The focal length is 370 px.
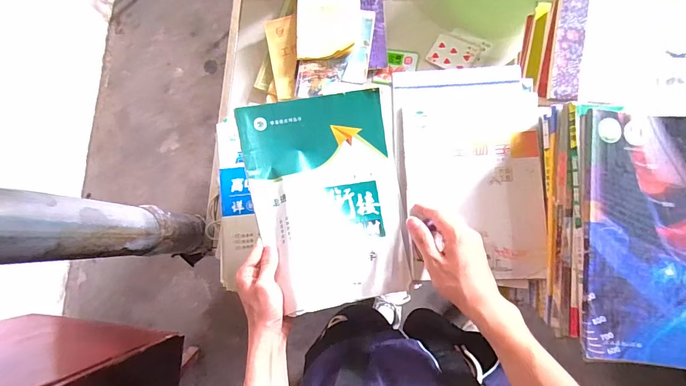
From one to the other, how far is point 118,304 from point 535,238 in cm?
143.1

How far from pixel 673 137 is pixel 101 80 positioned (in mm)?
1688

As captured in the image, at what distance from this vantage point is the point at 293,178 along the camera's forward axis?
519mm

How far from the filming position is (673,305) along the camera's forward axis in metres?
0.440

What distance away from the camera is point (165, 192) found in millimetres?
1338

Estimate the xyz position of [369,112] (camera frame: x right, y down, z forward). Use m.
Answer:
(0.037, -0.114, 0.536)

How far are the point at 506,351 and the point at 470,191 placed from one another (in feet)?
0.764

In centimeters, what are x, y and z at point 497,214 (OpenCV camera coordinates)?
(21.4, 3.0, 53.3)

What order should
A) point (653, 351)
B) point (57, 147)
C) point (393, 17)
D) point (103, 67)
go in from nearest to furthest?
point (653, 351) → point (393, 17) → point (57, 147) → point (103, 67)

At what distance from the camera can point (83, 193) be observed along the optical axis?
138.6 cm

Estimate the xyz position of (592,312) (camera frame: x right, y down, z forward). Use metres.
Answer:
(0.281, 0.136, 0.436)

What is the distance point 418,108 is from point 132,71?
1309 mm

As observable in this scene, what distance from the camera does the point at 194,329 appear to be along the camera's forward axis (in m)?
1.351

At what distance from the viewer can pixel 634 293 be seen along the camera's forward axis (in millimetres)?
442

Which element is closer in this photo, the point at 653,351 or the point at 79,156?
the point at 653,351

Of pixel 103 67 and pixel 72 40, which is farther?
pixel 103 67

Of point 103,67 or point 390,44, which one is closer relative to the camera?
point 390,44

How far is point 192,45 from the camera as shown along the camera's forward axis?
141.1cm

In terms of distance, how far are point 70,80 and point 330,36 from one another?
110.6 cm

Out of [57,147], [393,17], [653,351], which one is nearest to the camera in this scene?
[653,351]

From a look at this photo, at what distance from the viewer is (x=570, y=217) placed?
1.554 ft

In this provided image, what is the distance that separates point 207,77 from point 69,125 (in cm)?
53.1

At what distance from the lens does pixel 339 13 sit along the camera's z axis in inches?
29.62
